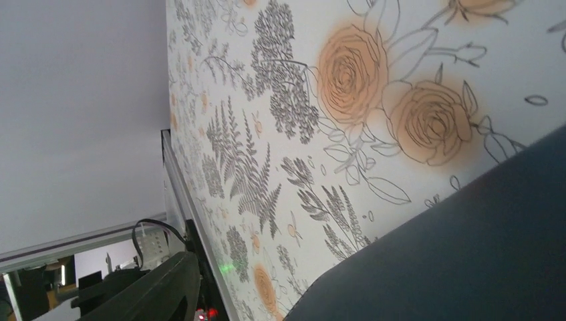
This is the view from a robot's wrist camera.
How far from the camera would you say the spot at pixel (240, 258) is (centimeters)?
28.7 centimeters

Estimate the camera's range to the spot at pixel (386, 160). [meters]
0.109 meters

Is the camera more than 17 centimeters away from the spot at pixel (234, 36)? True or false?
true

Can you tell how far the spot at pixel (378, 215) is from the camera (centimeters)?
11.7 centimeters

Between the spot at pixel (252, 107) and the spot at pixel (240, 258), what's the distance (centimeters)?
16.1 centimeters

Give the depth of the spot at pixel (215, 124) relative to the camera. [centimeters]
28.0 centimeters

